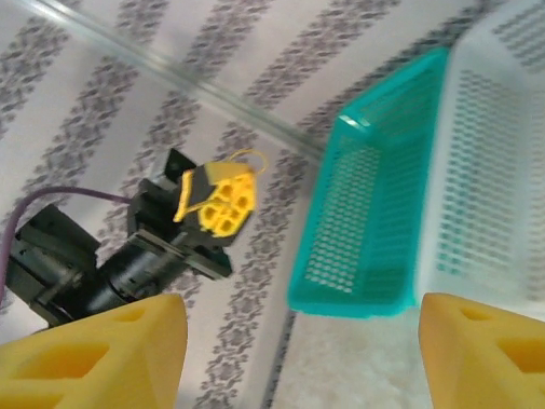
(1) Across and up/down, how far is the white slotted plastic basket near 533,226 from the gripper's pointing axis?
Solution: Move 0.241 m right and 0.183 m down.
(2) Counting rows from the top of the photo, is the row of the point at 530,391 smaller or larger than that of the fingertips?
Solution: The row number is larger for the point at 530,391.
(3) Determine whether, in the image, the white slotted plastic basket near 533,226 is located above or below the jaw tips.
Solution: The white slotted plastic basket near 533,226 appears above the jaw tips in the image.
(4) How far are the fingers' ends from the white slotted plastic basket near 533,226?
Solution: That's about 0.419 m.
